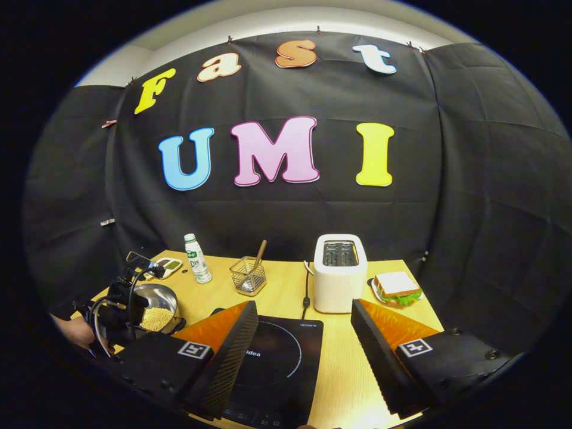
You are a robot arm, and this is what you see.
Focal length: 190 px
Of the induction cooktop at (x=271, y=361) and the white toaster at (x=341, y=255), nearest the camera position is the induction cooktop.
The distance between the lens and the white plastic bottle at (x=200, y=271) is 57.1 centimeters.
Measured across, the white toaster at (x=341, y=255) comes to 11.2 centimeters.
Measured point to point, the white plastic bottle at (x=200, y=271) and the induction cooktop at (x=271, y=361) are 44.3 centimeters apart.
